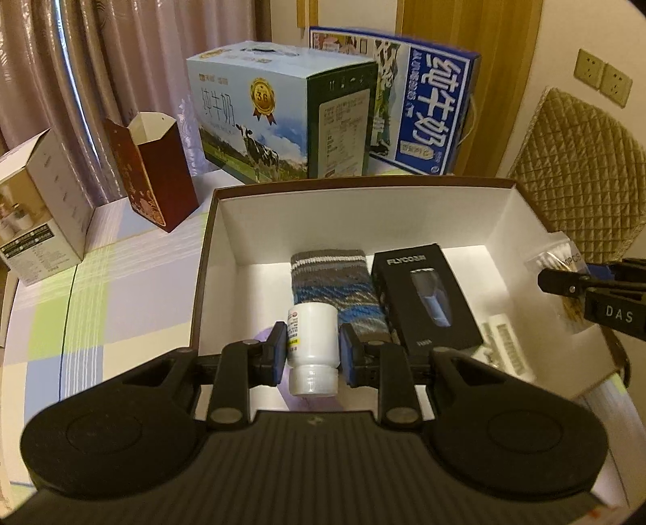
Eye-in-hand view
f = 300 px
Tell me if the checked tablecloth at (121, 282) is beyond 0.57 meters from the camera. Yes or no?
No.
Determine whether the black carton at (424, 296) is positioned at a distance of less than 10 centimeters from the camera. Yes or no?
No.
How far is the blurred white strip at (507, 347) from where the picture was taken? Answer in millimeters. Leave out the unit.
256
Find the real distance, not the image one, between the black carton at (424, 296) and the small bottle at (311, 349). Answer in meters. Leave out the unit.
0.180
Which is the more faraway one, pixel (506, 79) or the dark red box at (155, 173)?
pixel (506, 79)
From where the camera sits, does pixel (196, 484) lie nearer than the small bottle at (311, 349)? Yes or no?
Yes.
